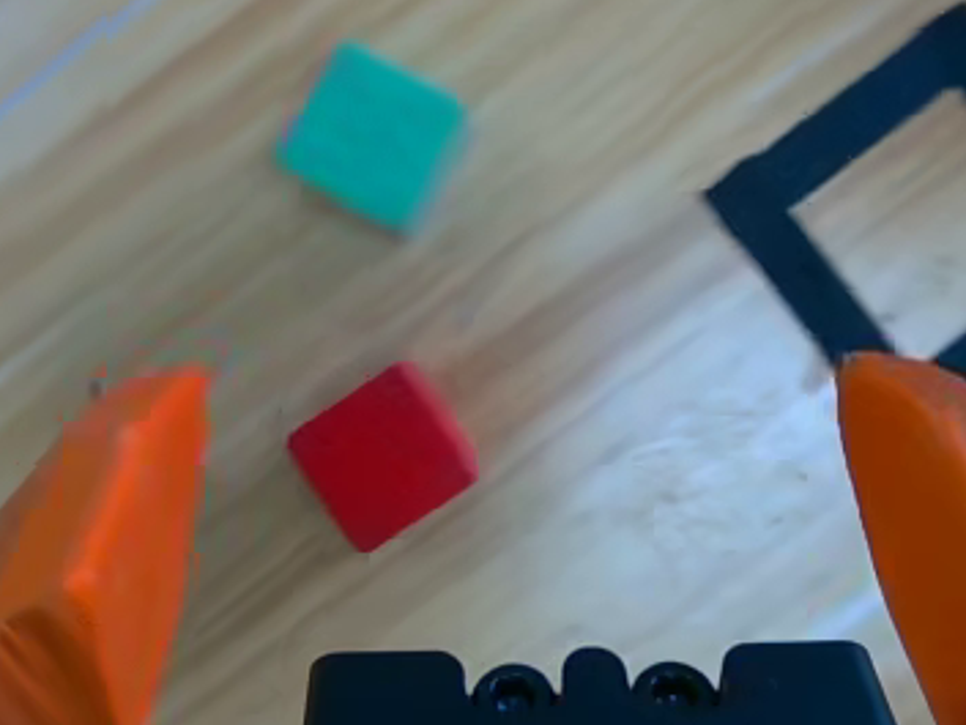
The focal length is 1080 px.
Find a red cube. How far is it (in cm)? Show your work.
Pixel: (379, 455)
Edge pixels: (321, 500), (450, 412)
Size in the image = √((450 − 321)² + (500 − 412)²) = 156 px
True size ≈ 4.3 cm
Depth = focal length × true size / size in the image = 1080 × 4.3 / 156 = 29.8 cm
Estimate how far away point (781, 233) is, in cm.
33.3
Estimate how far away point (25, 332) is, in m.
0.343
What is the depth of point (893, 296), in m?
0.332
